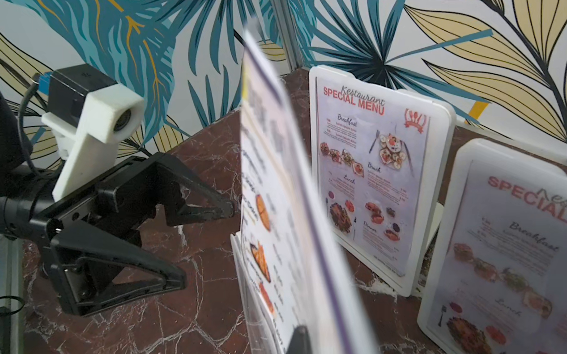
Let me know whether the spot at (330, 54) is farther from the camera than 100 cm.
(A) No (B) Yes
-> (A) No
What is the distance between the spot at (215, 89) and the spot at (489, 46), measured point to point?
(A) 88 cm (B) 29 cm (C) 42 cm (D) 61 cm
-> (D) 61 cm
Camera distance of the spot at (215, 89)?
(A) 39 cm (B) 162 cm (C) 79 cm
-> (C) 79 cm
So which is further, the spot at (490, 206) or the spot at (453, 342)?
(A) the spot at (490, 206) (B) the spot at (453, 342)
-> (B) the spot at (453, 342)
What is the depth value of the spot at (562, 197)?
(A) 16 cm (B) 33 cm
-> (A) 16 cm
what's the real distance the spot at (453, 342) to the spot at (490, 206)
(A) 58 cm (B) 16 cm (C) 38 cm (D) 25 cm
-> (B) 16 cm
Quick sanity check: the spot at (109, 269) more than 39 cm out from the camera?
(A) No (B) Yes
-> (A) No
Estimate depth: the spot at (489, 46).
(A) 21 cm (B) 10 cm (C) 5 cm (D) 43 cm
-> (D) 43 cm
